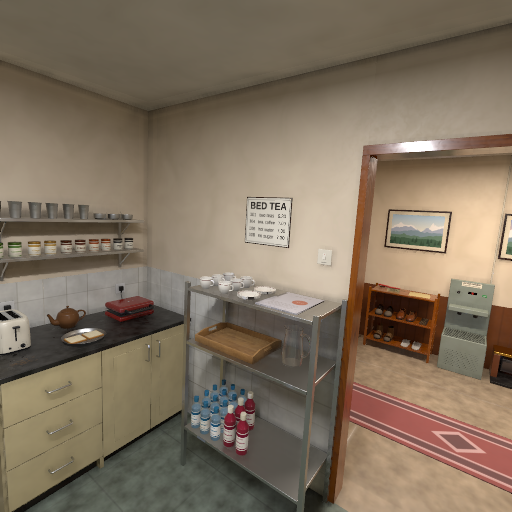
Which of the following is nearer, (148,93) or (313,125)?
(313,125)

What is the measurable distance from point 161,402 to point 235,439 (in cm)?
71.9

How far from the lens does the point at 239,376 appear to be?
2.248 meters

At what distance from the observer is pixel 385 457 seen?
2.257 meters

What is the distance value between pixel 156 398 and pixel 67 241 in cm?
130.9

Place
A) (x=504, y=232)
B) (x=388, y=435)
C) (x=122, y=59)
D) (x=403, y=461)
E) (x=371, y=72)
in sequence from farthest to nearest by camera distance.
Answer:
(x=504, y=232), (x=388, y=435), (x=403, y=461), (x=122, y=59), (x=371, y=72)

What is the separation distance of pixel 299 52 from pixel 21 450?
8.267ft

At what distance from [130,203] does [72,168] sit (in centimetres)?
50.7

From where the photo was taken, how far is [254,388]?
7.127 feet

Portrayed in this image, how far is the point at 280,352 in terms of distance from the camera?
73.23 inches

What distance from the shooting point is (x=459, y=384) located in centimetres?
334.6

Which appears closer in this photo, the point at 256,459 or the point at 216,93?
the point at 256,459

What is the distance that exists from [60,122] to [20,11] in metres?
0.846

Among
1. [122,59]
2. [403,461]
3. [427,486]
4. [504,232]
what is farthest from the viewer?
[504,232]

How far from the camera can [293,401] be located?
6.519 ft

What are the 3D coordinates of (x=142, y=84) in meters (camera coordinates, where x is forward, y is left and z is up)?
(2.063, 0.766, 1.157)

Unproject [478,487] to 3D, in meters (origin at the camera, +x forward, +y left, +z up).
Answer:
(2.044, -1.487, -1.548)

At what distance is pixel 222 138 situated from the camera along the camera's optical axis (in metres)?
2.165

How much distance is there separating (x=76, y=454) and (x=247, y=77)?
2519 millimetres

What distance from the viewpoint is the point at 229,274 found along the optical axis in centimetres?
210.6

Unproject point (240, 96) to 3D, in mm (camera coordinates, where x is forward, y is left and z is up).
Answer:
(2044, 104, 1067)

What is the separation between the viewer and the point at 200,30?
4.605ft
